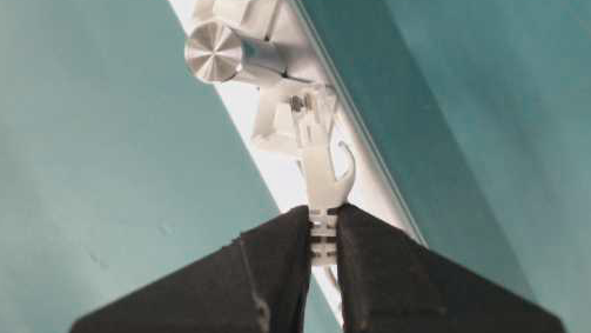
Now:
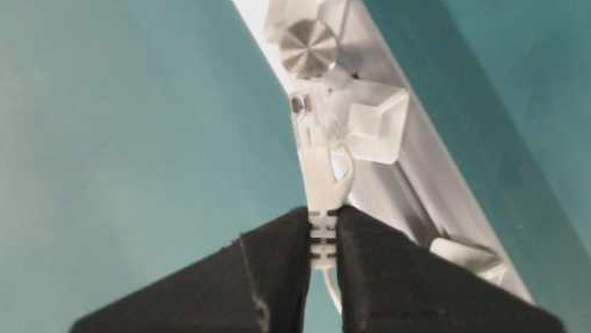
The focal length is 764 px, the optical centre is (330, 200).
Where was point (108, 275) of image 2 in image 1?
out of view
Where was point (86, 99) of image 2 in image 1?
out of view
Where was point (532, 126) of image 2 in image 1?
out of view
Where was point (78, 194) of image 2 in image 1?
out of view
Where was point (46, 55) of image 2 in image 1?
out of view
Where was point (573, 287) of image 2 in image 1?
[378, 50]
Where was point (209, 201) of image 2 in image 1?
out of view
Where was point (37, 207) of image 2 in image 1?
out of view
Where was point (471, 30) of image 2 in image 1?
out of view
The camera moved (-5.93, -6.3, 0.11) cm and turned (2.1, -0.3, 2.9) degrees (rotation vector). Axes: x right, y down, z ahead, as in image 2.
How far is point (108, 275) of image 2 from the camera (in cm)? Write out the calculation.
Same point in image 1: out of view, so can't triangulate
Depth by eye ≈ 24.2 cm
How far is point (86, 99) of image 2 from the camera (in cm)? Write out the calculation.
Same point in image 1: out of view, so can't triangulate
Depth by eye ≈ 23.8 cm
